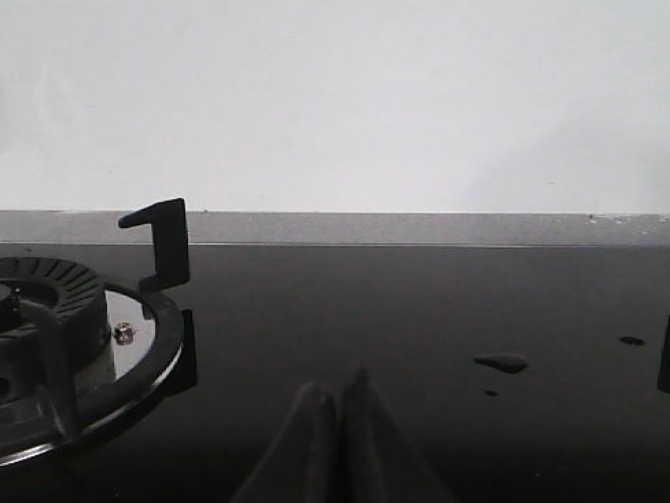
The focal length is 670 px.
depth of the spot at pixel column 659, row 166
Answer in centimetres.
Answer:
55.2 cm
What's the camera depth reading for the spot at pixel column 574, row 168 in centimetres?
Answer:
55.4 cm
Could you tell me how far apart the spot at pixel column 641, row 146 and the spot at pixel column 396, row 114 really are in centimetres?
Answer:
20.1 cm
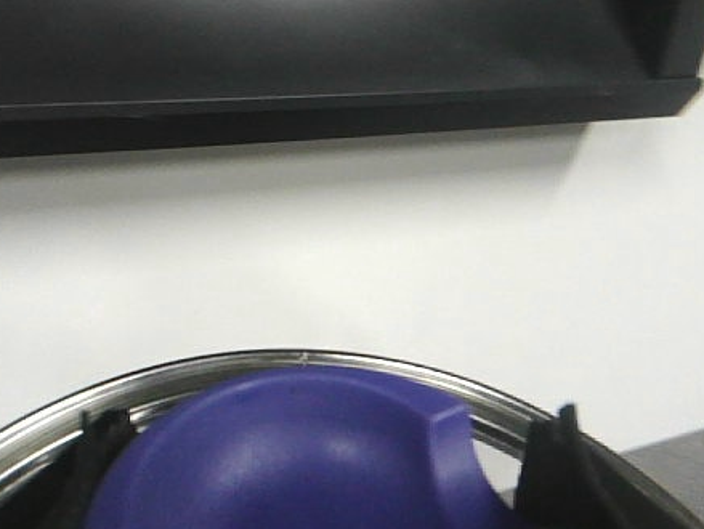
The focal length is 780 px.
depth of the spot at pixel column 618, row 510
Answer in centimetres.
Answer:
8.3 cm
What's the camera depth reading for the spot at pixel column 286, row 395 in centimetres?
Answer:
10.3 cm
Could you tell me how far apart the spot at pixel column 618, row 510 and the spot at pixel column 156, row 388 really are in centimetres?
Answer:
11.2 cm
